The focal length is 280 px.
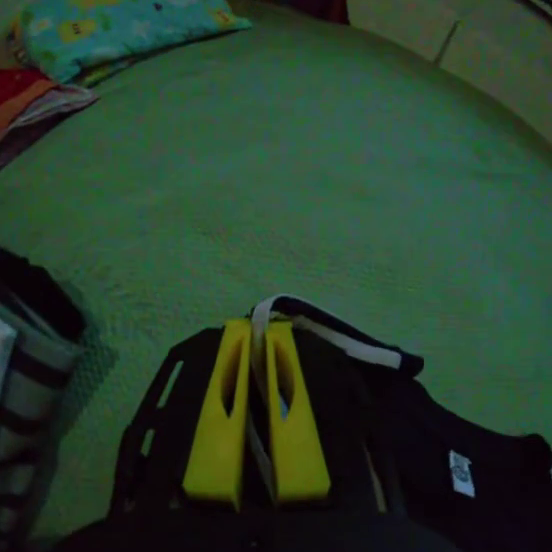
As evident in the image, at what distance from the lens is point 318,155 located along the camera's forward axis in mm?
406

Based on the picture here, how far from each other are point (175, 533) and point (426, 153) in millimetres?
596

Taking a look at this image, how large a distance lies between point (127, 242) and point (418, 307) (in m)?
0.334

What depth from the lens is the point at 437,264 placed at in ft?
1.084

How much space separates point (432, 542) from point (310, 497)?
29mm

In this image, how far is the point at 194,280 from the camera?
278 millimetres

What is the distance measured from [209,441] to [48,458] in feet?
0.838

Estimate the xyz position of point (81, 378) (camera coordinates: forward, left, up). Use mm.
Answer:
(216, 185, -89)

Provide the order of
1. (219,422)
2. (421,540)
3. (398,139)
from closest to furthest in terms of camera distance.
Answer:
1. (421,540)
2. (219,422)
3. (398,139)

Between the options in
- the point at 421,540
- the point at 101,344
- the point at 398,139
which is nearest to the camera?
the point at 421,540

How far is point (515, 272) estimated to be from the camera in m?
0.358

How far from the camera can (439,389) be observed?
0.247 m

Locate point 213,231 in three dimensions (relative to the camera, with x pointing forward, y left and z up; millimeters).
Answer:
(312, 69, 51)

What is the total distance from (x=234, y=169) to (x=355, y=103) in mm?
343

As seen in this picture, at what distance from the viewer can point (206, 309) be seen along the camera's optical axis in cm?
26.3

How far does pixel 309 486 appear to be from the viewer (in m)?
0.051

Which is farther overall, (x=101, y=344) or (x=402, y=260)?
(x=402, y=260)

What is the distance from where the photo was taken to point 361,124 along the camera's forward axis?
47.9 cm

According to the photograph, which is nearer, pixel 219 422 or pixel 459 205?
pixel 219 422

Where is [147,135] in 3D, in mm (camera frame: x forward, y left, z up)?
(408, 201, 234)

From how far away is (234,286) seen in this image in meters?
0.279

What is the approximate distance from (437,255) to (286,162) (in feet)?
0.776

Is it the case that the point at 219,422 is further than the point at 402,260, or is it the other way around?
the point at 402,260
